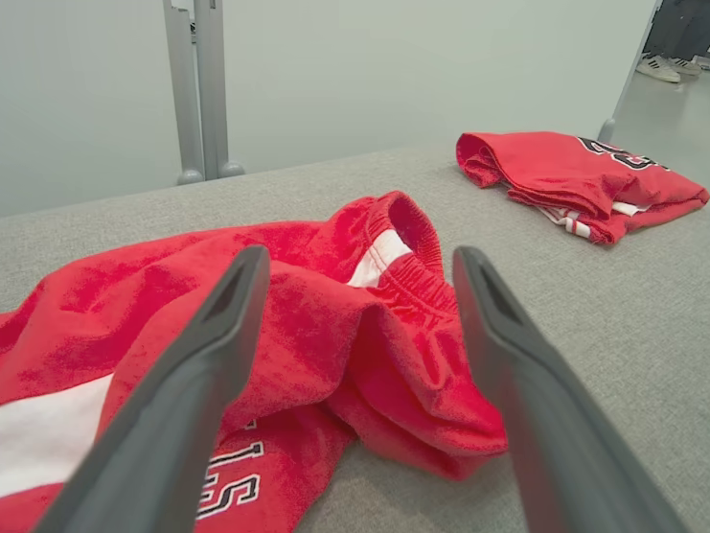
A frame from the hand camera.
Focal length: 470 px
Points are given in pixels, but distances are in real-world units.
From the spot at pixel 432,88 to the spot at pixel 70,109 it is 61.8 cm.
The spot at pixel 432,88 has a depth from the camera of 88.4 cm.
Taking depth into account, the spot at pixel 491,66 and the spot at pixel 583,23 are 27.8 cm apart.
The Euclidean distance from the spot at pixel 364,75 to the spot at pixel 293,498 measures 74.0 cm.
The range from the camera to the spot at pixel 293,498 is 17.0 cm.
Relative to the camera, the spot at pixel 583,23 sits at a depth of 101.2 cm.
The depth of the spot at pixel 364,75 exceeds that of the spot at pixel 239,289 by 69.2 cm.
